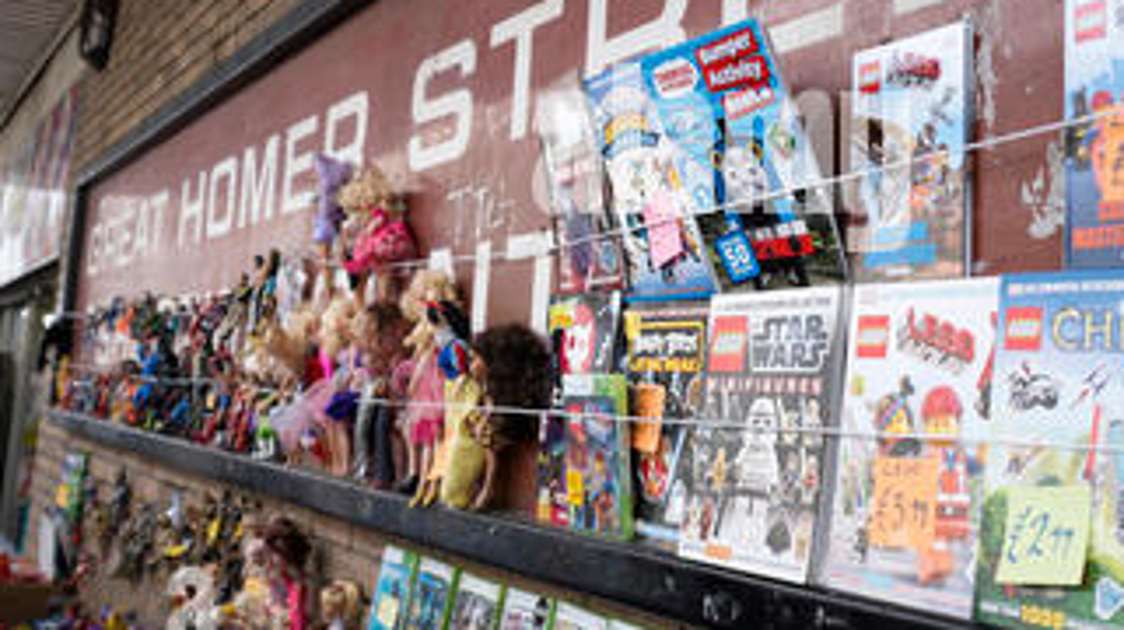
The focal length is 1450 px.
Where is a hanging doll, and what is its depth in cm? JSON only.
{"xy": [428, 372], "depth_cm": 181.0}
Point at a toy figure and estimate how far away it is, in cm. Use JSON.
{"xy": [474, 411], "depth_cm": 166.1}
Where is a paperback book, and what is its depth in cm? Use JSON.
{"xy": [1115, 460], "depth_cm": 103.8}
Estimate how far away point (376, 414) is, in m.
1.912
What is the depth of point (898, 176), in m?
1.227
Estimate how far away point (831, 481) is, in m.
1.218
